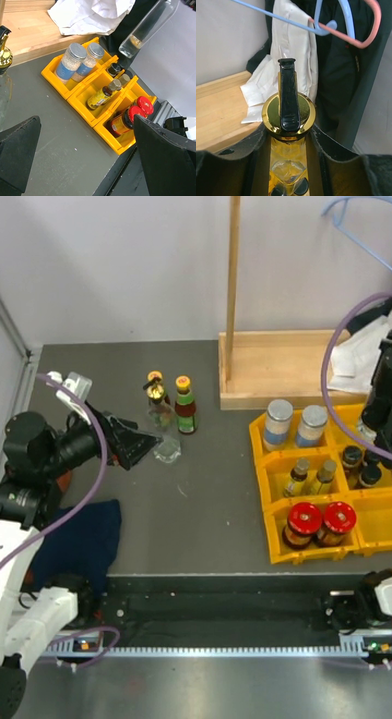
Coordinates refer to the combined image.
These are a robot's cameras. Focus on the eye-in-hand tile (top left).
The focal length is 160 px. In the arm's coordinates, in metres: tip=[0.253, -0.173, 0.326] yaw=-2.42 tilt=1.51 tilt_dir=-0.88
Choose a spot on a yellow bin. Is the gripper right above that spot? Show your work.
Yellow bin: at (74, 97)
Where the gripper would land: (27, 175)
Error right in the image ≈ 0.088 m
Error up in the image ≈ 0.227 m
Image right, in the arm's axes = (cos(yaw), sin(yaw)) = (cos(-2.42), sin(-2.42)) = (-0.751, -0.661)
Image up, in the arm's axes = (-sin(yaw), cos(yaw)) = (0.661, -0.751)
Move = error right × image right + error up × image up = 0.088 × (-0.751, -0.661) + 0.227 × (0.661, -0.751) = (0.084, -0.229) m
Target = tip + move = (0.253, -0.173) + (0.084, -0.229) = (0.337, -0.402) m
Length of the move = √(0.084² + (-0.229)²) = 0.244 m
Lined up (within 0.02 m)? 0.244 ≥ 0.02, so no
